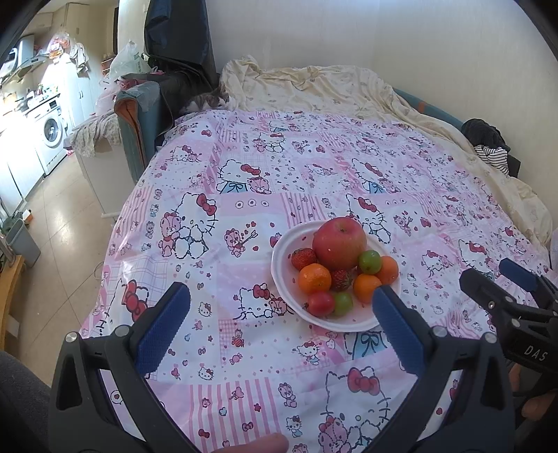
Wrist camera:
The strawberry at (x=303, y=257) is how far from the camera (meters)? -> 0.296
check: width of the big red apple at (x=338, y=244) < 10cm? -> yes
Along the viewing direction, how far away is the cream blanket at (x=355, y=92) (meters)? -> 1.231
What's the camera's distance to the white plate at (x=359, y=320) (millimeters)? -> 247
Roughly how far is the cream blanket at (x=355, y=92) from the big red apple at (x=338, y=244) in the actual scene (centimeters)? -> 141.0
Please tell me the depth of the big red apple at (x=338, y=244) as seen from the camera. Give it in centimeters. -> 28.2
